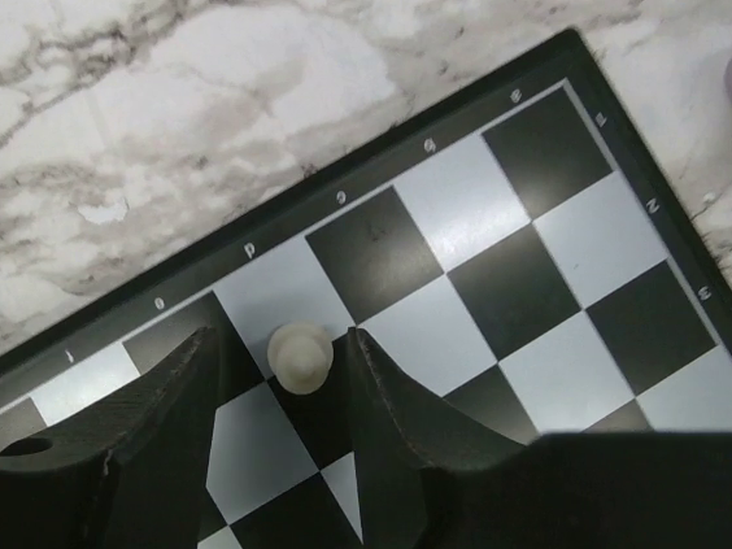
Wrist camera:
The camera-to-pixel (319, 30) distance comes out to 189 mm.
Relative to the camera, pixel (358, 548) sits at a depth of 170 mm.
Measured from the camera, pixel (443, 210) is 176 mm away.
